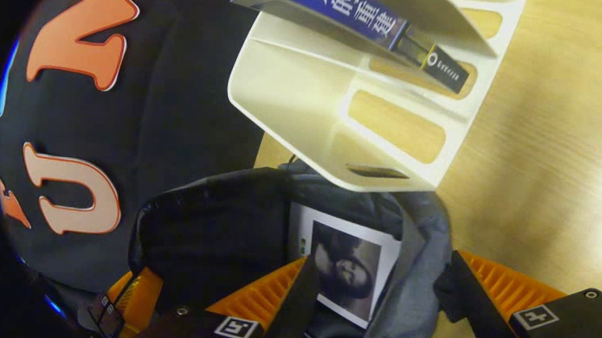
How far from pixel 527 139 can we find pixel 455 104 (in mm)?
91

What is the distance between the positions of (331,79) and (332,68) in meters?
0.019

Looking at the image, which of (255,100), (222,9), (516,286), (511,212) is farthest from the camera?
(222,9)

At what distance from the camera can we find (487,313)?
6.8 cm

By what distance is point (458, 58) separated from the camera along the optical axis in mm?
227

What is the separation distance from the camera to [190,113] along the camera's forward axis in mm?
534

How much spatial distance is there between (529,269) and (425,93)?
0.821 feet

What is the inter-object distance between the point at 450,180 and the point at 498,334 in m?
0.210

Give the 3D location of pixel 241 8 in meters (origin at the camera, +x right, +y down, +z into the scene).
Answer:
(-0.153, -0.365, 0.433)

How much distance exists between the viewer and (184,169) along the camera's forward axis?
0.612 meters

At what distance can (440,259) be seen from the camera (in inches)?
8.06

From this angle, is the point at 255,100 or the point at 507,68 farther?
the point at 255,100

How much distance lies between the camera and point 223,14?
16.73 inches

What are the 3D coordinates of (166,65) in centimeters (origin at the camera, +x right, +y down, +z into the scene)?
(-29.1, -22.1, 43.5)

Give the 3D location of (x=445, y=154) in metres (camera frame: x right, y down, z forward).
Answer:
(0.150, -0.017, 0.242)

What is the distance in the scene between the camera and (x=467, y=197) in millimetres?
219

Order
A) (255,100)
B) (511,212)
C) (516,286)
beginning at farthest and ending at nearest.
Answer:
(255,100), (511,212), (516,286)

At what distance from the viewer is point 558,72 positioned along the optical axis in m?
0.133

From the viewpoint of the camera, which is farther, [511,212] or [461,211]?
[461,211]

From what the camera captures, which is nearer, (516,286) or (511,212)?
(516,286)

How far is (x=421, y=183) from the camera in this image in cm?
24.1

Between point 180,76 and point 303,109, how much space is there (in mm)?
308

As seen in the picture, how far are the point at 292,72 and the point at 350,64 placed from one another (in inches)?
3.47
